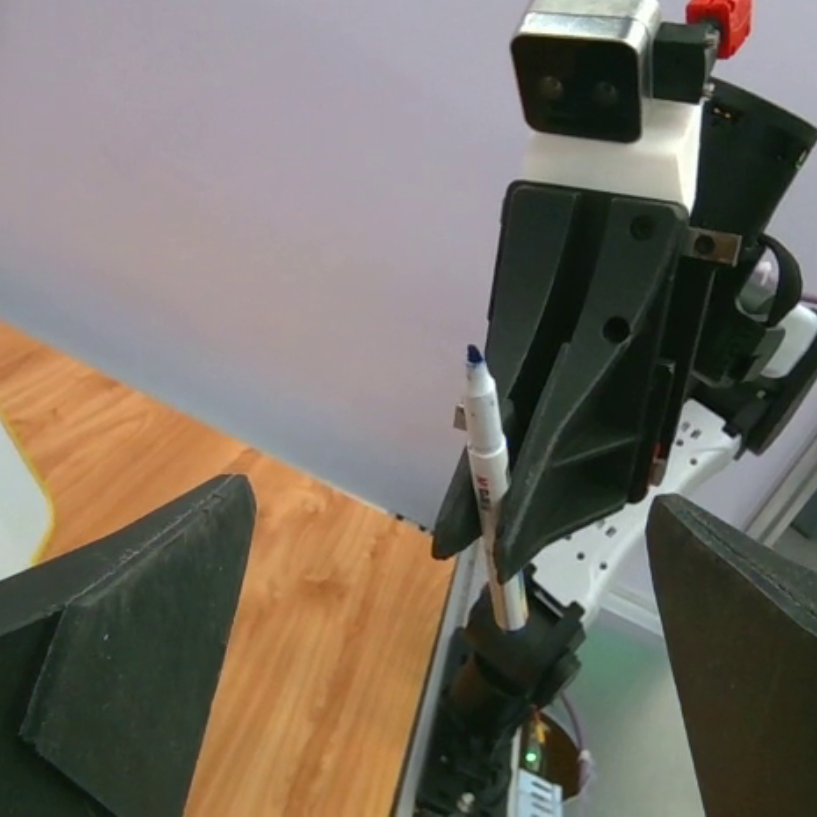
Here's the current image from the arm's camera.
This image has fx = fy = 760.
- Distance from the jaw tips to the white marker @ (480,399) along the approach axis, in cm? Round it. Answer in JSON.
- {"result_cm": 3}
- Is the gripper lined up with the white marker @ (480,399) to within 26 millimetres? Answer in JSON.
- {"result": true}
